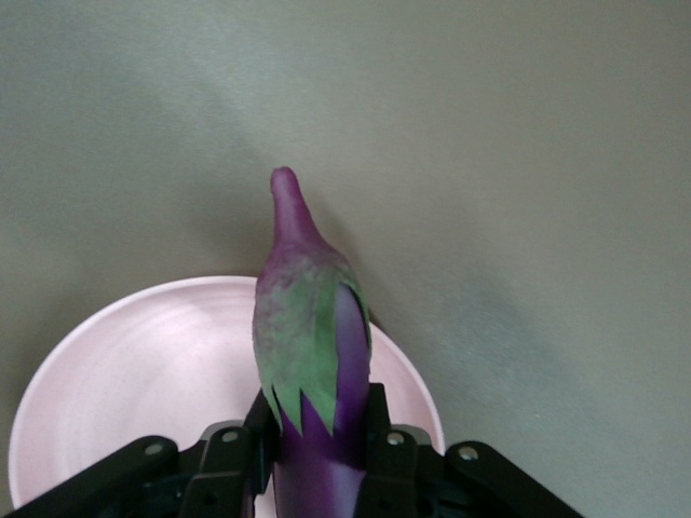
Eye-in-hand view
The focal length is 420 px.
> Depth check: which is nearer the camera, the pink plate at pixel (130, 379) or the eggplant at pixel (309, 356)?
eggplant
> what depth is the surface at (574, 458) at
In cm, please. Just the number.
24
> What's the range from the camera to the surface at (118, 340) (cm)? Just the number.
19
> Compute the norm of the vector from the eggplant at pixel (309, 356) to the surface at (118, 340). In cm, please. Just the number.
12
> How much extra depth does the surface at (660, 381) have over the surface at (416, 403) (cm)? Just the number.
3
> Estimate the distance from the camera to the surface at (435, 33). In cm, please. Just the number.
19
